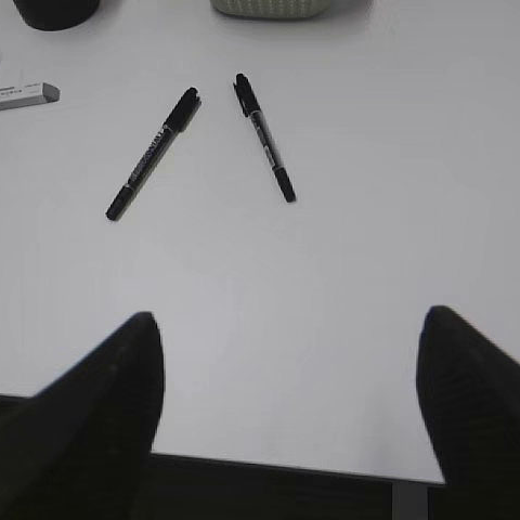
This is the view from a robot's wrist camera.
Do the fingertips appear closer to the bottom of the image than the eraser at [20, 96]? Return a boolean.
true
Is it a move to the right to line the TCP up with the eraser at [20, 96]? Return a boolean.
false
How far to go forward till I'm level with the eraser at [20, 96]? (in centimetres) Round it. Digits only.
36
